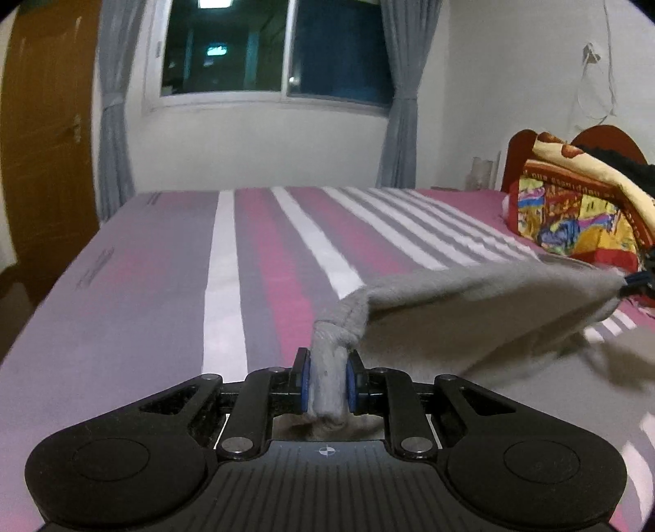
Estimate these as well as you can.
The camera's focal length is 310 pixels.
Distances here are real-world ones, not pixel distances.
Kindly provide the distance between point (304, 304) and point (217, 61). Roughly is fine. Don't use digits.
One hundred seventy-two centimetres

Has point (217, 61) got more than 300 centimetres of space between it and the camera? Write 1 for yes and 0 for no.
0

Checking: how far is point (566, 144) from point (88, 199)? Roughly is fine. Don't use digits.
Two hundred thirty centimetres

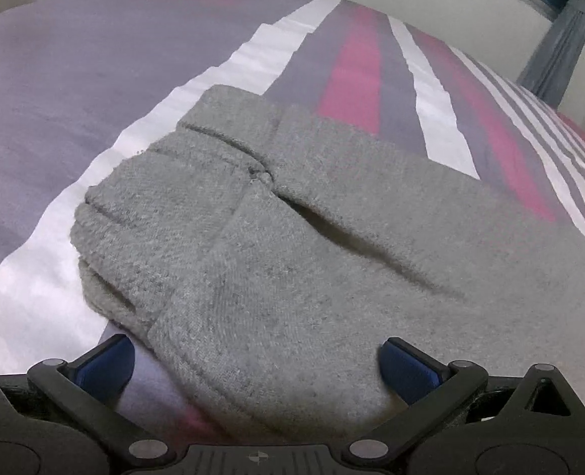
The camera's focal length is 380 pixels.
Kindly provide the distance between point (489, 121) and point (114, 331). Roughly is fine. Don't use digits.
Fifty-one centimetres

Has point (389, 50) got more than 100 centimetres of space between it and the camera? Write 1 for yes and 0 for no.
0

Checking: how far is point (333, 26) from point (172, 210)? Roughly is fine. Don't use digits.
Fifty-five centimetres

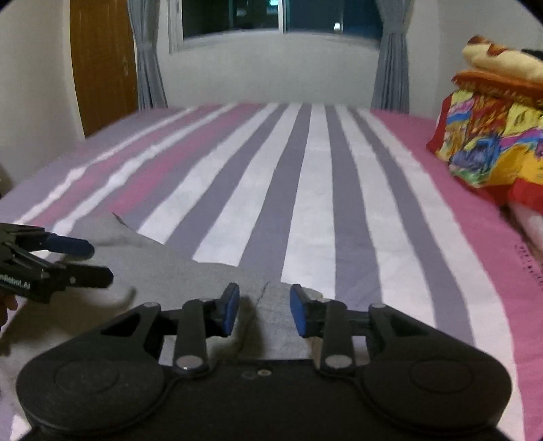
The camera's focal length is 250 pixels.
Kindly provide the distance between point (188, 85) and point (415, 184). Roughly is fine. Don't use digits.
One hundred eighty-five centimetres

Has point (415, 184) got more than 74 centimetres of space between it and the camera? Write 1 for yes and 0 for no.
0

Checking: how far is point (455, 269) from point (111, 179)? Roughly is fine. Don't use digits.
Sixty centimetres

